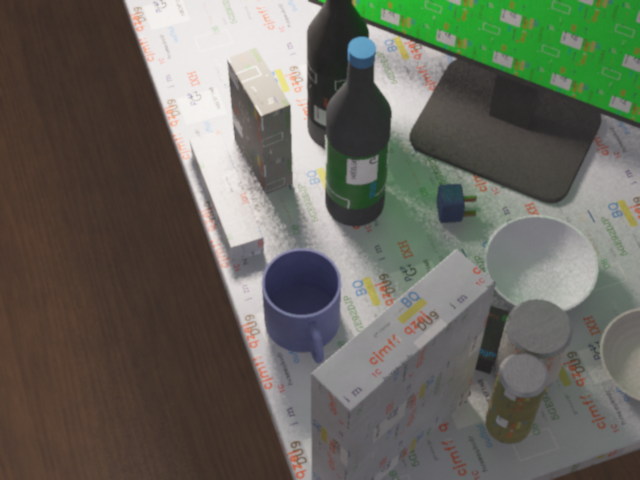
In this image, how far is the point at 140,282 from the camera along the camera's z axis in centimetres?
242.9

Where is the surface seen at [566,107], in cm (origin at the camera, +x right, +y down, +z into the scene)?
(32.7, -17.6, 170.0)

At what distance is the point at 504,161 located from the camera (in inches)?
65.10

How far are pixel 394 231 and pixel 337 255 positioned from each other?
80 mm

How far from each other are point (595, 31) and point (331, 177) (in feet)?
1.16

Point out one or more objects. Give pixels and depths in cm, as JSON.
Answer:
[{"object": "box", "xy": [261, 120], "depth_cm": 150.2}]

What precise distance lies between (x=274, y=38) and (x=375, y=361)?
2.291ft

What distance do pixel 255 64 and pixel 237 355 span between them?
920 mm

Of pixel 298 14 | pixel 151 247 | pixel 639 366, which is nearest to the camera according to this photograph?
pixel 639 366

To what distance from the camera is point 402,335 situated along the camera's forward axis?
4.012ft

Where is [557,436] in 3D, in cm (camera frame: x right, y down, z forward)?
(27.2, 22.5, 146.5)

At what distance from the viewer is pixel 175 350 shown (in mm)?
2354

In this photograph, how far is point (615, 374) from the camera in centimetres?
149.4

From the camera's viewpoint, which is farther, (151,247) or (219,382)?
(151,247)

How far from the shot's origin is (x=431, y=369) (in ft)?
4.23

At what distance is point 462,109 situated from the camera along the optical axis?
169.7cm

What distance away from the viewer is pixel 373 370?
120.3cm

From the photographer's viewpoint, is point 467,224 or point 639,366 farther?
point 467,224
